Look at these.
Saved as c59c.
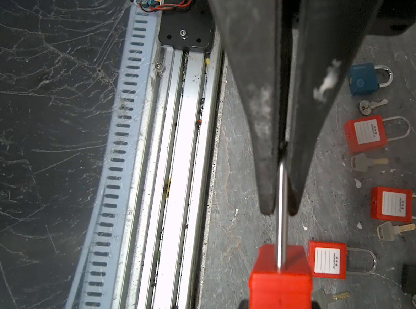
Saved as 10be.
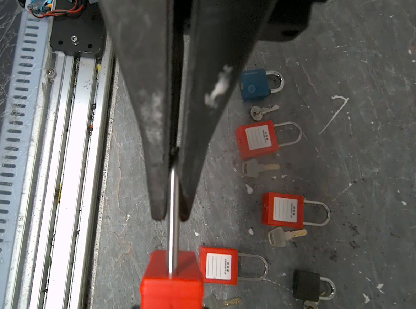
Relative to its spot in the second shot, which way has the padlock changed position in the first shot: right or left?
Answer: right
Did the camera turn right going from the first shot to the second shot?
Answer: yes
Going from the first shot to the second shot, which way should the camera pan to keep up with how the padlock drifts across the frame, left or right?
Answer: left
